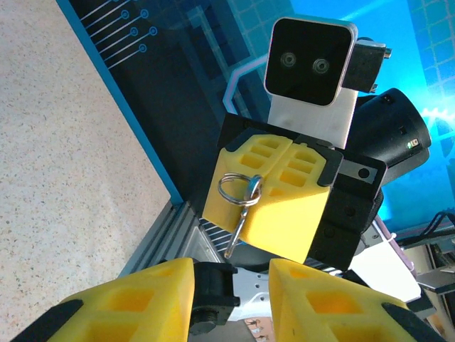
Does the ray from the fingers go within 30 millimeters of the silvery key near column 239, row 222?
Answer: yep
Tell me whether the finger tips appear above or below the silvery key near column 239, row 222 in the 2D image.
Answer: below
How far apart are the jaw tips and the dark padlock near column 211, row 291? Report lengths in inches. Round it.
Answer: around 13 inches
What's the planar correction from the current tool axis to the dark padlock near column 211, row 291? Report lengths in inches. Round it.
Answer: left 1 inch / down 10 inches
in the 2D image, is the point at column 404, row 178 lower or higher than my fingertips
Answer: higher
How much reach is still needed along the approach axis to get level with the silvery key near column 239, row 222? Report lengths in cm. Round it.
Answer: around 1 centimeter
